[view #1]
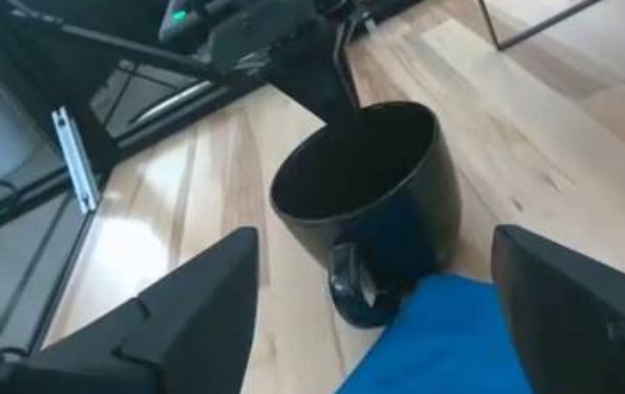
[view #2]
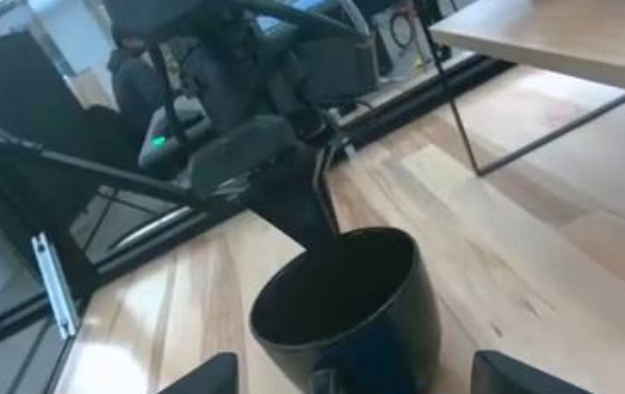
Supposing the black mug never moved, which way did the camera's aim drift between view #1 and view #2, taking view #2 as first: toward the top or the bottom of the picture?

The bottom.

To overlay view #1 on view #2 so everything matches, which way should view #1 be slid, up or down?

Down.

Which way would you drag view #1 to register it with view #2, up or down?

Down.

